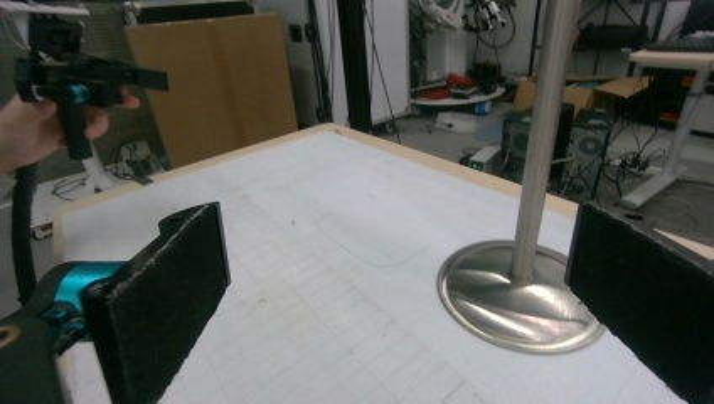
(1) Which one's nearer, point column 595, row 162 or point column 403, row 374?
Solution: point column 403, row 374
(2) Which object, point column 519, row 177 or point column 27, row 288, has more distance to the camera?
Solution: point column 519, row 177
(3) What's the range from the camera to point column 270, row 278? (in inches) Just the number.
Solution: 15.4
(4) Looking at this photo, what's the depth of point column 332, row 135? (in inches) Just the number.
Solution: 31.4
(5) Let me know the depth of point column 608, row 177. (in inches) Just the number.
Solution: 71.9
